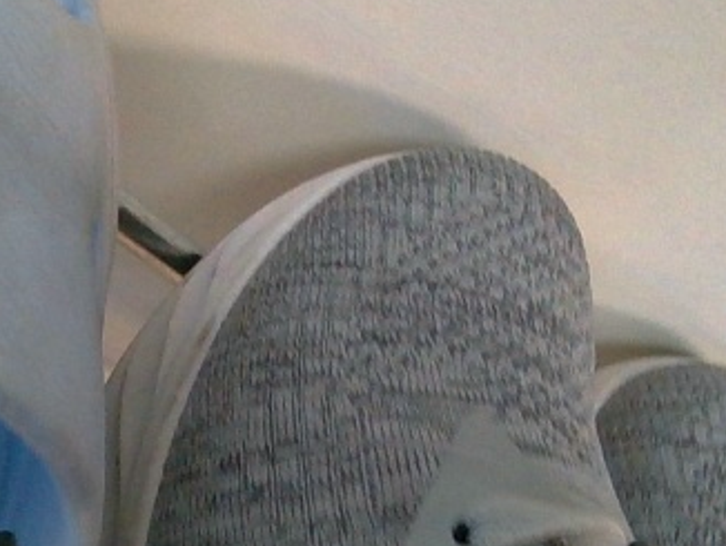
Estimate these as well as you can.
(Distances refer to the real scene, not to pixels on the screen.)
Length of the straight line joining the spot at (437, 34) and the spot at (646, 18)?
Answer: Just about 36 mm.
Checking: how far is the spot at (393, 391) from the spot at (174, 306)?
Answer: They're about 43 mm apart.
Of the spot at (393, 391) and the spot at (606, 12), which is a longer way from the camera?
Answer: The spot at (606, 12) sits farther back.
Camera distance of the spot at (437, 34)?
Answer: That's 171 mm.
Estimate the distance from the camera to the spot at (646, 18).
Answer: Somewhere near 164 mm.
